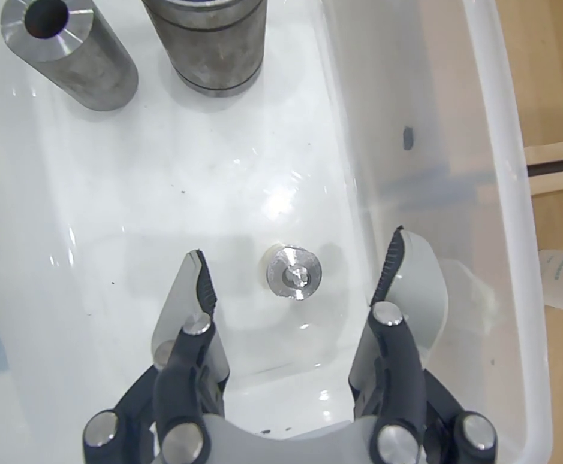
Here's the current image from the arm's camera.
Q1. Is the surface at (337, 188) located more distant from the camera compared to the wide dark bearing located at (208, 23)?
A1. Yes.

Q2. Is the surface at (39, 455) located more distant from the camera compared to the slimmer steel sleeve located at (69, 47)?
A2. Yes.

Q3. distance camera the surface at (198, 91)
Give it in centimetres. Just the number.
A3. 16.5

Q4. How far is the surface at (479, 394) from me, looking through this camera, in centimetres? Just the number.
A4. 10.5

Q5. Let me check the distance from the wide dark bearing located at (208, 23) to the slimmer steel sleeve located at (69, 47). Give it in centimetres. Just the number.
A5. 5.7

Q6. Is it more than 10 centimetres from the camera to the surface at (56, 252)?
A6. Yes.

